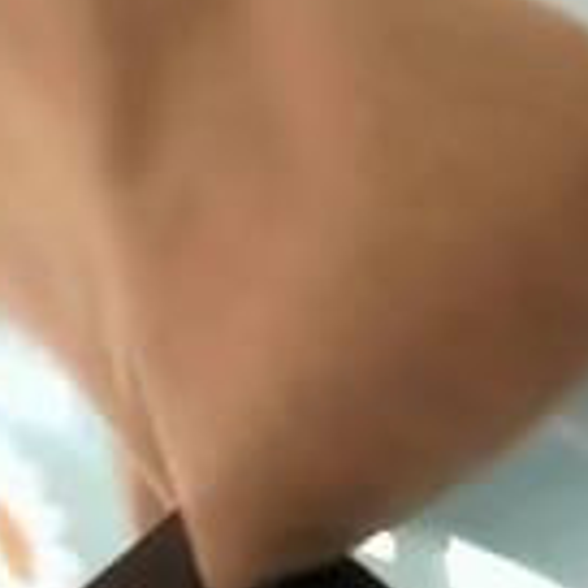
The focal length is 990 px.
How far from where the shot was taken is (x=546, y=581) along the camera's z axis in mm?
200

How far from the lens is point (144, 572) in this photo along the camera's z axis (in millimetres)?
149

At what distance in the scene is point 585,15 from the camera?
0.158 metres

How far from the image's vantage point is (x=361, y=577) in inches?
6.01
